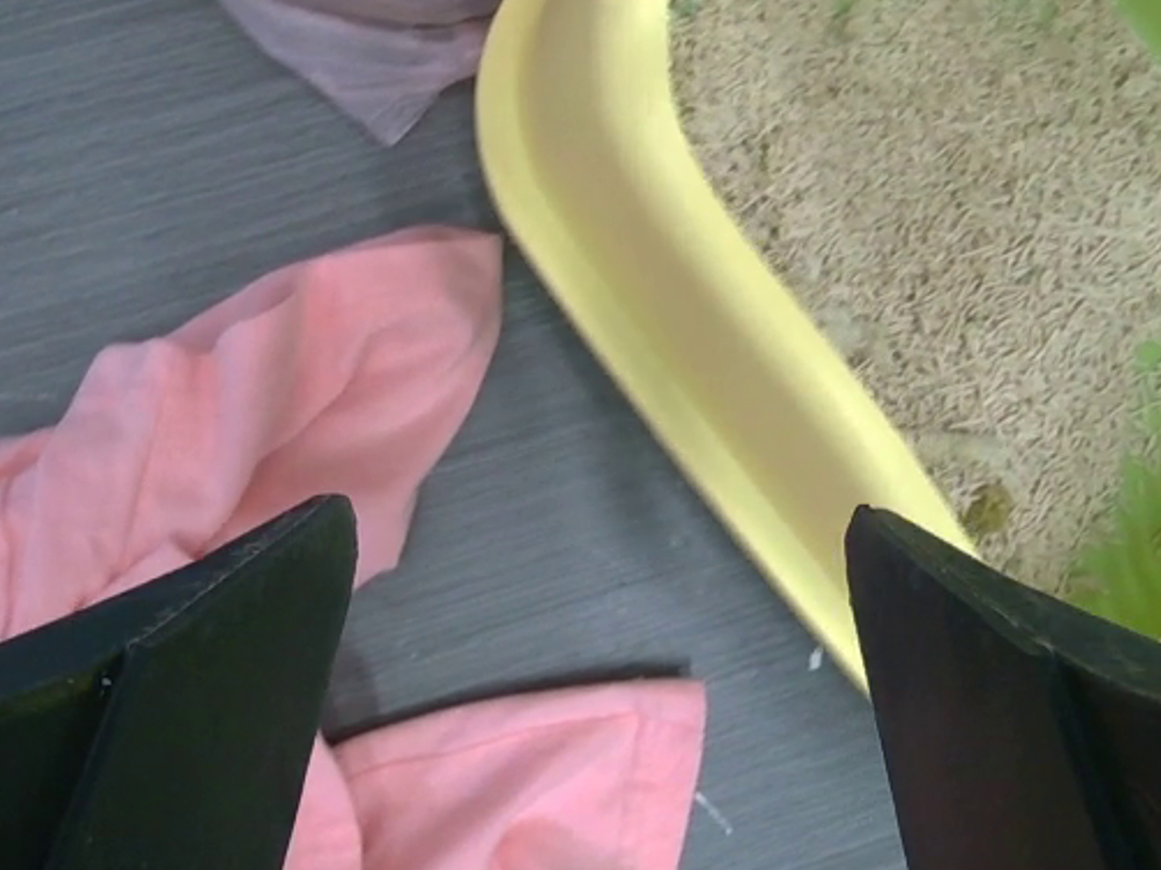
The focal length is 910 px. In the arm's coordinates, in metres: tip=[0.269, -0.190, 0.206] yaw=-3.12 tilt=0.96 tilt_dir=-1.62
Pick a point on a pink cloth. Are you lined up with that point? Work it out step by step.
Pink cloth: at (500, 834)
Going straight down, the gripper lands at: (550, 501)
Error right in the picture ≈ -0.017 m
Error up in the picture ≈ -0.118 m
Picture right, in the arm's axes = (cos(yaw), sin(yaw)) = (cos(-3.12), sin(-3.12)) = (-1.000, -0.022)
Picture up, in the arm's axes = (-sin(yaw), cos(yaw)) = (0.022, -1.000)
Move = error right × picture right + error up × picture up = -0.017 × (-1.000, -0.022) + (-0.118) × (0.022, -1.000) = (0.014, 0.118) m
New position = tip + move = (0.269, -0.190) + (0.014, 0.118) = (0.283, -0.072) m
Length of the move = √(0.014² + 0.118²) = 0.119 m
Lined up (within 0.02 m)? 0.119 ≥ 0.02, so no
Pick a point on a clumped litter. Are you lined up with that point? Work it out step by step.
Clumped litter: at (930, 121)
Going straight down, the gripper lands at: (550, 501)
Error right in the picture ≈ 0.144 m
Error up in the picture ≈ 0.147 m
Picture right, in the arm's axes = (cos(yaw), sin(yaw)) = (cos(-3.12), sin(-3.12)) = (-1.000, -0.022)
Picture up, in the arm's axes = (-sin(yaw), cos(yaw)) = (0.022, -1.000)
Move = error right × picture right + error up × picture up = 0.144 × (-1.000, -0.022) + 0.147 × (0.022, -1.000) = (-0.141, -0.150) m
New position = tip + move = (0.269, -0.190) + (-0.141, -0.150) = (0.128, -0.340) m
Length of the move = √((-0.141)² + (-0.150)²) = 0.206 m
Lined up (within 0.02 m)? 0.206 ≥ 0.02, so no
